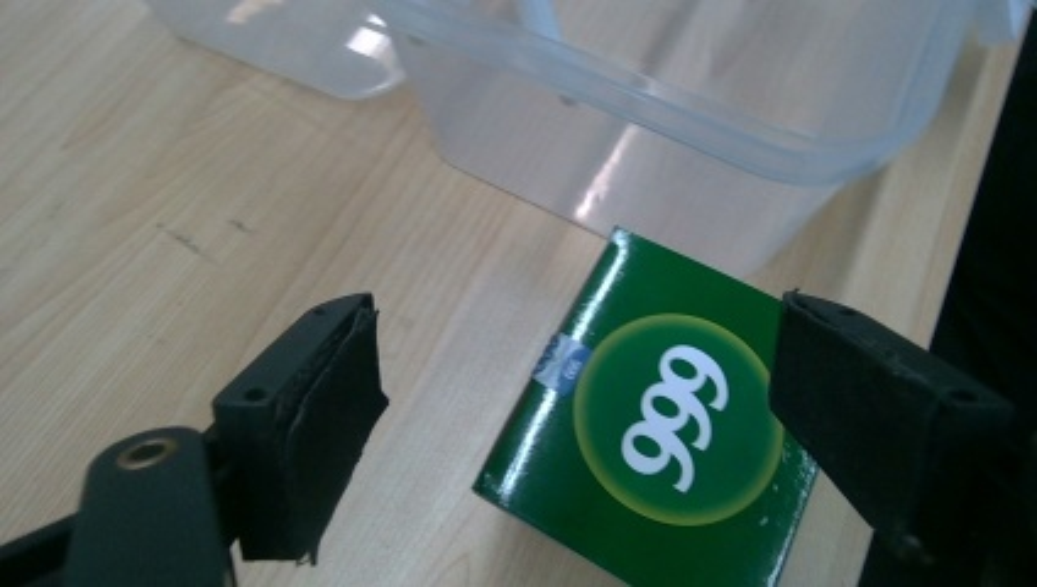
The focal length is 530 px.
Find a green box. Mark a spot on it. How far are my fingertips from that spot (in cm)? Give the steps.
Where the fingertips would meet: pixel (563, 329), depth ≈ 11.4 cm
Green box: pixel (646, 461), depth ≈ 13.5 cm
Ahead = object depth − fingertip depth = 13.5 − 11.4 = 2.1 cm
Right of the fingertips ≈ 2.3 cm
Down from the fingertips ≈ 3.5 cm
Distance = √(ahead² + right² + down²) = √(2.1² + 2.3² + 3.5²) = 4.7 cm
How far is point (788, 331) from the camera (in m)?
0.091
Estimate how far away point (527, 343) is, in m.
0.226
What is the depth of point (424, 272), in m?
0.241
